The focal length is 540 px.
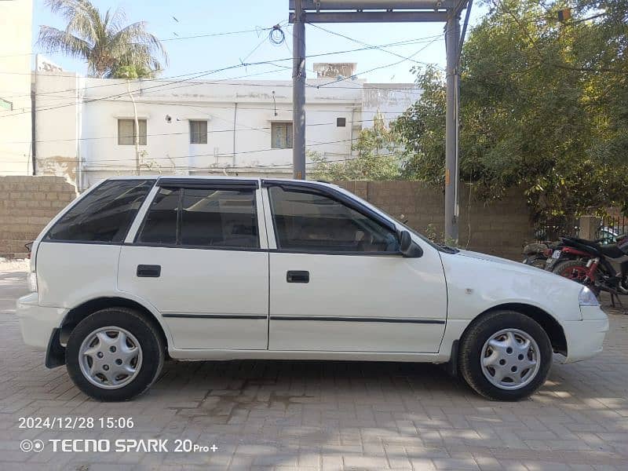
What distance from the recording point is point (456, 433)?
3734mm

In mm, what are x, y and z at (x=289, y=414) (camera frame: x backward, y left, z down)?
(-4055, 186, 1343)

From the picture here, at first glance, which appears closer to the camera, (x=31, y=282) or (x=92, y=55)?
(x=31, y=282)

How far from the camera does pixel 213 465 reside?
3260 millimetres

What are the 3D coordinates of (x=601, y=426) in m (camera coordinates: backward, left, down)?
(-3.92, -2.09, 1.39)

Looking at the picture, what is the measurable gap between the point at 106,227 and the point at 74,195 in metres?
10.9

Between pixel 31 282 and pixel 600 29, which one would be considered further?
pixel 600 29

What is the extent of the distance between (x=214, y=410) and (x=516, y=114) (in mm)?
7371

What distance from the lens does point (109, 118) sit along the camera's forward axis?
2550 centimetres

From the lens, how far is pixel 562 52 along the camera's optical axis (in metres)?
8.86

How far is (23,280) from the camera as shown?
1141 centimetres

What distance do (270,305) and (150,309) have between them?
0.93m

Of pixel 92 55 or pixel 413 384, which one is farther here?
pixel 92 55

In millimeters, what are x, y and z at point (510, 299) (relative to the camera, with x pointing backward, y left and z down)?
(-4223, -1540, 501)

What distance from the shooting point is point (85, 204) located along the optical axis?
4.47 metres

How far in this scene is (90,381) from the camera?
4.19m

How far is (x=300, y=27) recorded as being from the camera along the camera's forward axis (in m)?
9.93

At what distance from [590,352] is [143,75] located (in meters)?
28.2

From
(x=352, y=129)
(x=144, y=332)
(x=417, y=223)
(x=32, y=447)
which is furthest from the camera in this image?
(x=352, y=129)

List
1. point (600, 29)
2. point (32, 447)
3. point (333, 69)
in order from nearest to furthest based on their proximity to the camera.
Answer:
point (32, 447) → point (600, 29) → point (333, 69)

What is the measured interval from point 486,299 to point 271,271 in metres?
1.69

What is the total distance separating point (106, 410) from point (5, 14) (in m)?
23.1

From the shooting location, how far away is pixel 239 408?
416 centimetres
